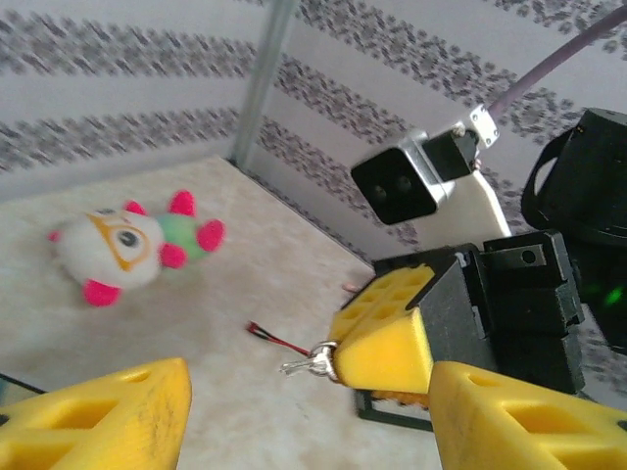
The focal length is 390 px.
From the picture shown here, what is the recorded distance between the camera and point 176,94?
67.1 centimetres

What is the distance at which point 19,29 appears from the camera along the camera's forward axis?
443 mm

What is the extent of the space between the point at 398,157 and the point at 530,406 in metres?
0.136

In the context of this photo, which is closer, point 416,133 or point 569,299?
point 569,299

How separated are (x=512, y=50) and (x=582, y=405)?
61.7 centimetres

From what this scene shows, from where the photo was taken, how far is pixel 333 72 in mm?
715

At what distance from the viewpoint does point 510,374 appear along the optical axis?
0.573 ft

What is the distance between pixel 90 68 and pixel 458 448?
0.627 m

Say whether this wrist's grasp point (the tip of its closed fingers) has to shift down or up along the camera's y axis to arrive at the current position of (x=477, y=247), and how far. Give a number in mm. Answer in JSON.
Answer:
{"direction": "up", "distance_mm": 30}

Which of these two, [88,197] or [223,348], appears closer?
[223,348]

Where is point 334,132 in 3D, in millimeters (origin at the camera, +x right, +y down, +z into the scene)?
(54, -206, 753)

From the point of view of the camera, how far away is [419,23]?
1.990 ft

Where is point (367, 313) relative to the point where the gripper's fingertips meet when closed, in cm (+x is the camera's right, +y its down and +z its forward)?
(2.6, -0.1, 7.5)

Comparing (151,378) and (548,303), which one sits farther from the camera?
(548,303)

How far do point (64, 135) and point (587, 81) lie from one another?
2.410 ft

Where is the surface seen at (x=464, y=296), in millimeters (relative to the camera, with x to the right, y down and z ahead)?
(68, 25, 165)

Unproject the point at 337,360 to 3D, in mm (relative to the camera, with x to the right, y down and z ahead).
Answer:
(12, 49, 152)

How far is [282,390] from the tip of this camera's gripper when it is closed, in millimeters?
386

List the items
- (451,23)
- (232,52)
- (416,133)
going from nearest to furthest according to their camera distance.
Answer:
1. (416,133)
2. (451,23)
3. (232,52)

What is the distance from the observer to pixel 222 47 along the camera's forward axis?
0.689m

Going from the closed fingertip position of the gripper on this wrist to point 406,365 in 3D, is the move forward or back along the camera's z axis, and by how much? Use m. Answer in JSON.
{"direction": "forward", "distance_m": 0.053}

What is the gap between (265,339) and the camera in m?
0.498

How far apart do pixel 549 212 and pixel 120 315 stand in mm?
440

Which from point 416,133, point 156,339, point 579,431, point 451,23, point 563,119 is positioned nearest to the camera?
point 579,431

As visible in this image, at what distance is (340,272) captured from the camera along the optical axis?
0.667m

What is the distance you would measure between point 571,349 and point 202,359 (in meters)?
0.380

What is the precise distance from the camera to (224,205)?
0.702m
